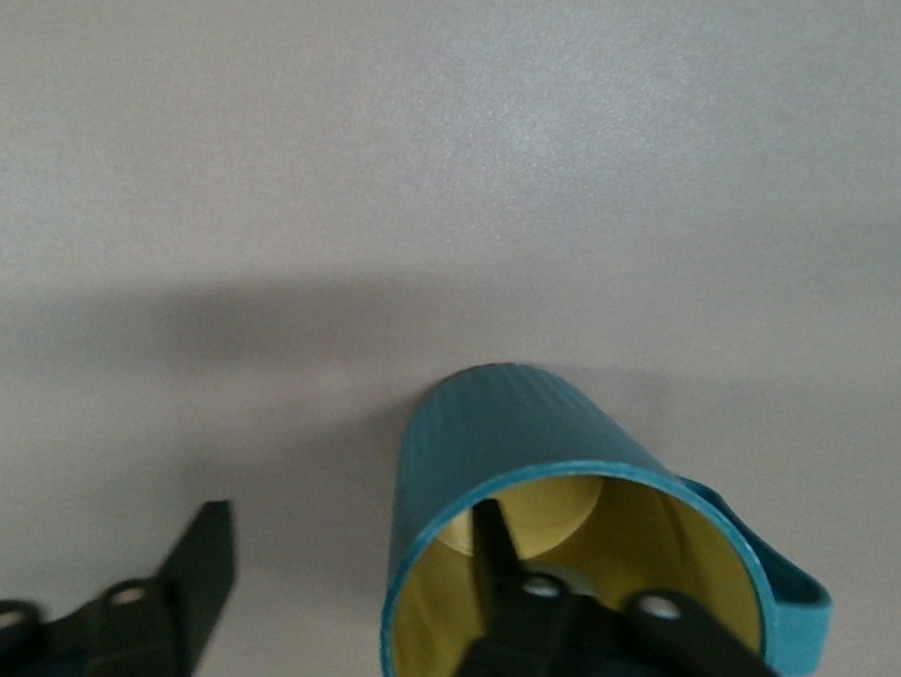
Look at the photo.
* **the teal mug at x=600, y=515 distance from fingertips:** 9cm
